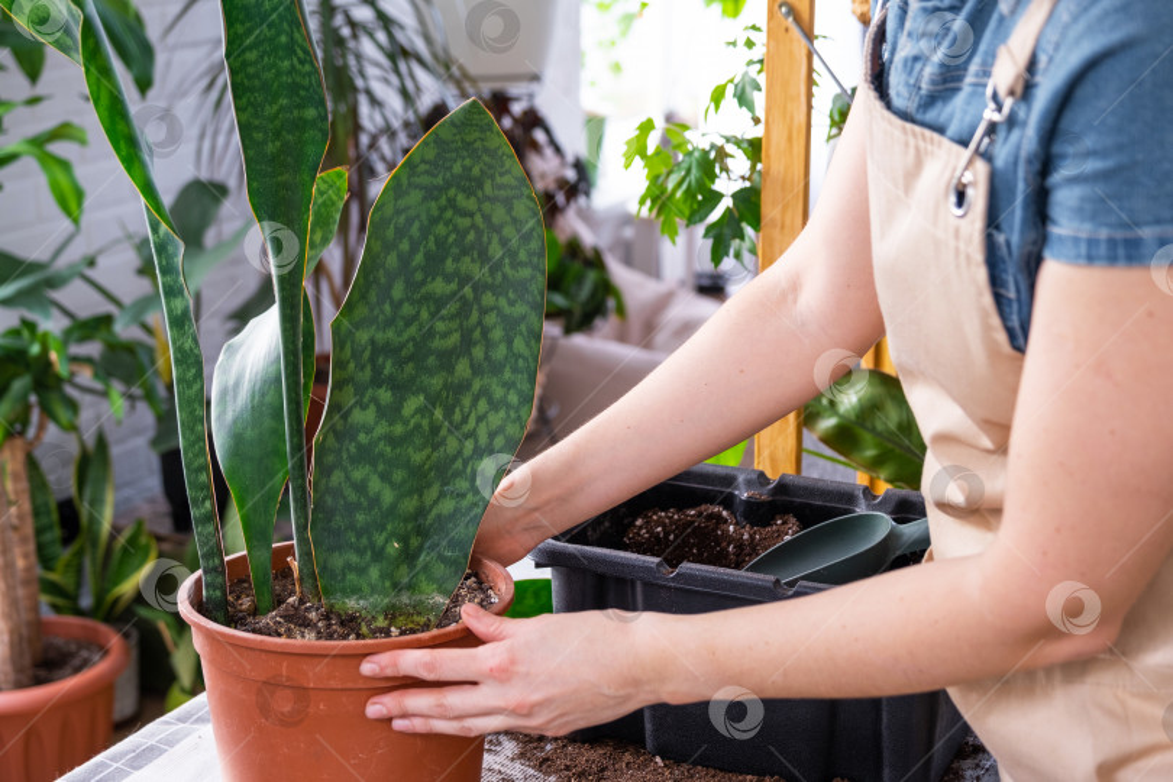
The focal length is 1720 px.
The green leaf near (x=430, y=371), the metal buckle on strap: bigger? Answer: the green leaf
For this image, determine the depth of the green plastic scoop. Answer: 120.9cm
Kindly provide the distance between the green plastic scoop near (x=842, y=549) and the metal buckle on strap near (x=976, y=148). Answer: 37.6cm
